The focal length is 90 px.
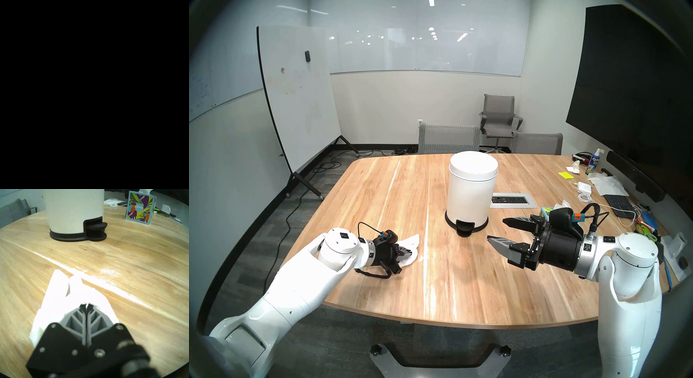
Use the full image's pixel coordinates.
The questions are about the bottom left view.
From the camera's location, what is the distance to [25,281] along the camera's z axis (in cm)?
14.7

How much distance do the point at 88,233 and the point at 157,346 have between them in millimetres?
264

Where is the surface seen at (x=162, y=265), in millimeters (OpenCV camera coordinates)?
(143, -38, 184)

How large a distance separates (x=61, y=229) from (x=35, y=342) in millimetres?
250

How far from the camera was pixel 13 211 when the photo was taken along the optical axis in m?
0.54

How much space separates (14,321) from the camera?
0.10 meters

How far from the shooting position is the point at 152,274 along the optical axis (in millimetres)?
165

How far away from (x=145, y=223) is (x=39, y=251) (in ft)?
1.46

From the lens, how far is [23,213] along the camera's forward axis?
60.4 centimetres

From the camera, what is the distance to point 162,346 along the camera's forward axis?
0.298 feet

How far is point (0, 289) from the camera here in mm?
133

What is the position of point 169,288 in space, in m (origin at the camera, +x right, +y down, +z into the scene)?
(0.126, 0.008, 0.145)

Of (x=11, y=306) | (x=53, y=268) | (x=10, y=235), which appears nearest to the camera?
(x=11, y=306)

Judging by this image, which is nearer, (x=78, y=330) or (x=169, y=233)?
(x=78, y=330)

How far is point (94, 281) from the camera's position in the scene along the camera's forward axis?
5.91 inches

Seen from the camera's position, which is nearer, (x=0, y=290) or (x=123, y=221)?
(x=0, y=290)

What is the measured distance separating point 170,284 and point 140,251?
102mm
